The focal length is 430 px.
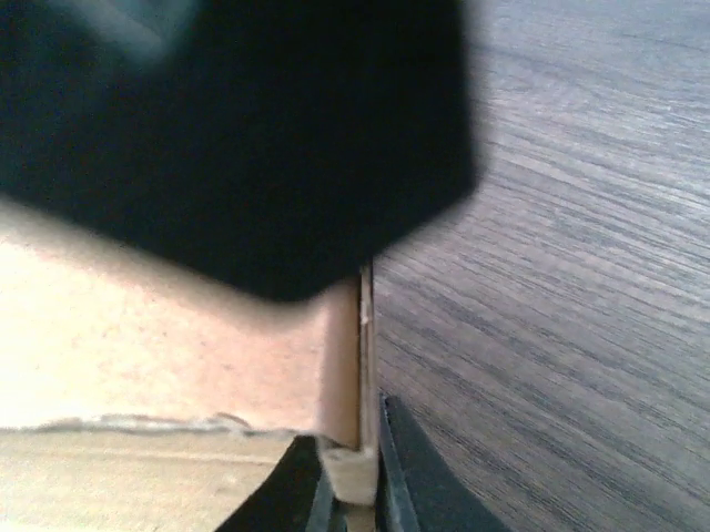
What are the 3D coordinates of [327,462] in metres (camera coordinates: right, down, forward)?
(-0.004, 0.029, 0.065)

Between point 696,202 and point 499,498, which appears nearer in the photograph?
point 499,498

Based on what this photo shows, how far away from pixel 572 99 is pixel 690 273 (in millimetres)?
108

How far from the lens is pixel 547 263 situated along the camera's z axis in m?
0.160

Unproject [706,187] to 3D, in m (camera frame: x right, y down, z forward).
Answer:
(0.139, -0.031, 0.169)

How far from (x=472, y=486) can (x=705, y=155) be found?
167 mm

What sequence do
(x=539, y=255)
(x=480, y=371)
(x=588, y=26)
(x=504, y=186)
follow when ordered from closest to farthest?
(x=480, y=371)
(x=539, y=255)
(x=504, y=186)
(x=588, y=26)

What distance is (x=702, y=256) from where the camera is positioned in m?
0.151

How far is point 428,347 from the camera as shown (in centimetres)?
14.7

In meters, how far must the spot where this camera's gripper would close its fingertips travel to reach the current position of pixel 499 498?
0.053

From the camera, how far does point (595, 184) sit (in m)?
0.179

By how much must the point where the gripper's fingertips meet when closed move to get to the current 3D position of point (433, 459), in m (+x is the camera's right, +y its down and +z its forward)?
(0.011, -0.005, -0.030)

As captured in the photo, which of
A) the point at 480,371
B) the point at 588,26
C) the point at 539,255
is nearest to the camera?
the point at 480,371

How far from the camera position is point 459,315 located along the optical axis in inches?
6.01

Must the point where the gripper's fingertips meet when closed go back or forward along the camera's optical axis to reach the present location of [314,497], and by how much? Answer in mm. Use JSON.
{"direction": "back", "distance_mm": 38}

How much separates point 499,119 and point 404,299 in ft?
0.375

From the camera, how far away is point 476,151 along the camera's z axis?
20.3 cm

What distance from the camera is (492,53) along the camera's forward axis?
25.0cm

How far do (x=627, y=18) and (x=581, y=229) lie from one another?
0.171 m

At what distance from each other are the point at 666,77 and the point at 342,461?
0.249 meters

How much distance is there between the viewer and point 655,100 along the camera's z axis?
0.670 feet

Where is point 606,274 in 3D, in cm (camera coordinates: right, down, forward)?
(9.0, 0.3, 15.3)

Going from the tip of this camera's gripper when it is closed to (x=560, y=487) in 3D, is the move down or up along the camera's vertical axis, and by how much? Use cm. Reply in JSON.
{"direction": "down", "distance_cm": 2.6}

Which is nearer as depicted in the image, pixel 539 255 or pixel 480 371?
pixel 480 371

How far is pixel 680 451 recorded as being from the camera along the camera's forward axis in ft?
0.385

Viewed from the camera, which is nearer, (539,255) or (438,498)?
(438,498)

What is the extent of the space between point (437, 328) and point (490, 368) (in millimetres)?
22
